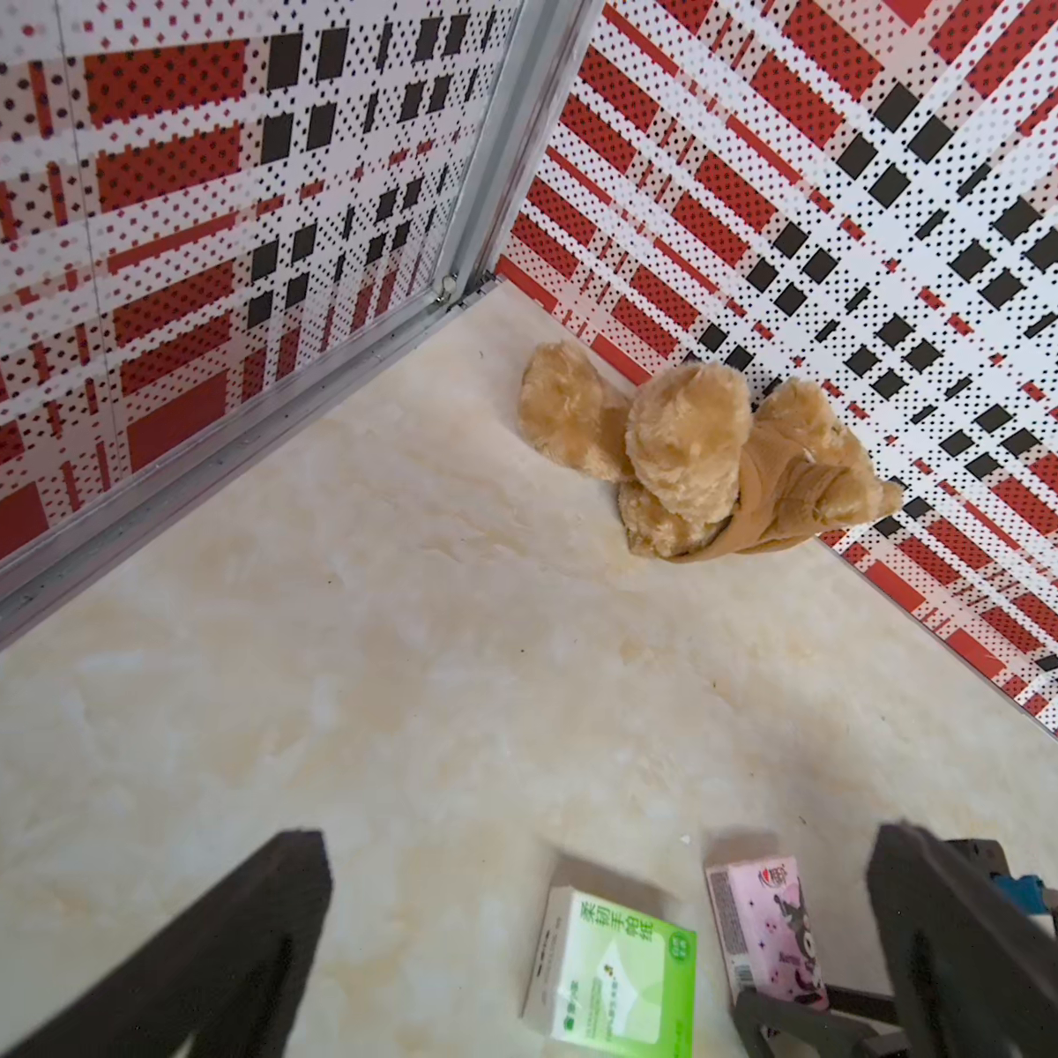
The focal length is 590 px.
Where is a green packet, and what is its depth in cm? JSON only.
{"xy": [608, 1001], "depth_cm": 26.4}
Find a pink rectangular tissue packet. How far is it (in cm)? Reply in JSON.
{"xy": [761, 923], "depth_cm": 31.9}
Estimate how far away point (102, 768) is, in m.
0.244
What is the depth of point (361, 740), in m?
0.296
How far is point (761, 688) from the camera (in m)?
0.446
